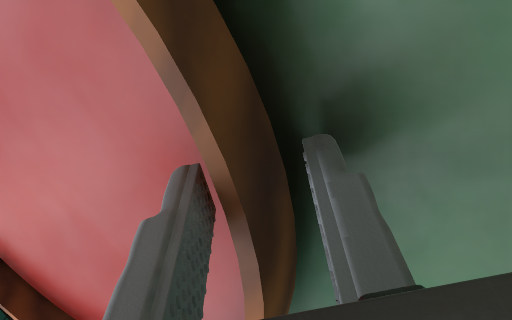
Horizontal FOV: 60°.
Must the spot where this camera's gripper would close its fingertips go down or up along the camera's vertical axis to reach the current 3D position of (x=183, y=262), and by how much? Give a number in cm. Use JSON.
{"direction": "down", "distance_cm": 2.0}

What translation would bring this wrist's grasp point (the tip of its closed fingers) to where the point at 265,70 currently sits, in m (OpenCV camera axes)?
(0.003, -0.037, 0.004)

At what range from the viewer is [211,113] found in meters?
0.123

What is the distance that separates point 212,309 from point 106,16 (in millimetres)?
147

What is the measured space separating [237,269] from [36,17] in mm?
132

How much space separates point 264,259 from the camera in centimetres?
14.6

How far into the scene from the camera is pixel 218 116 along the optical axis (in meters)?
0.125

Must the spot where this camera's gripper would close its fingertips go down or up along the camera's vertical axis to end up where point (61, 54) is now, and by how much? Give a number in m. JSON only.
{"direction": "up", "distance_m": 0.048}

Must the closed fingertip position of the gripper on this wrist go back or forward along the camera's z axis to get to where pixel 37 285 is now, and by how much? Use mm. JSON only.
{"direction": "forward", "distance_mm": 200}

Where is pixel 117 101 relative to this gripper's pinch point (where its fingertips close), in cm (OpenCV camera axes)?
(-5.5, -2.8, 2.4)

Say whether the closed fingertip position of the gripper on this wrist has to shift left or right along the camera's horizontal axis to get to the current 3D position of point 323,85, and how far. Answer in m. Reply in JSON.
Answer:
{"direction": "right", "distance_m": 0.022}

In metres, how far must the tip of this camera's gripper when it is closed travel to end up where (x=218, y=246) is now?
0.054

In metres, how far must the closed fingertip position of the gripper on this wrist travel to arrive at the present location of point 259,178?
0.013

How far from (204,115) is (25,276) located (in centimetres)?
30.9

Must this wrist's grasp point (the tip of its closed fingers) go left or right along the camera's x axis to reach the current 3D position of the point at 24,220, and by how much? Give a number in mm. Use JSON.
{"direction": "left", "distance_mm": 154}

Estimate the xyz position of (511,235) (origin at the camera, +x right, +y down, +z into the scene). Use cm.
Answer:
(8.1, 2.4, 14.1)

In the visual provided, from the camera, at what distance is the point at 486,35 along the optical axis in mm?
115

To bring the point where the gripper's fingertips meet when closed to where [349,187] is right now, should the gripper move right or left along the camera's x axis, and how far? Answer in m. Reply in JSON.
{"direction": "right", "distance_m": 0.023}

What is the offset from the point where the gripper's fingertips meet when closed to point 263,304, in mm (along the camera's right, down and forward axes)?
(2, 45, 1)

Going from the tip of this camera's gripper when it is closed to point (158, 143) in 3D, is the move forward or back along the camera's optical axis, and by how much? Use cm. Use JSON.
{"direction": "forward", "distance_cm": 2.4}
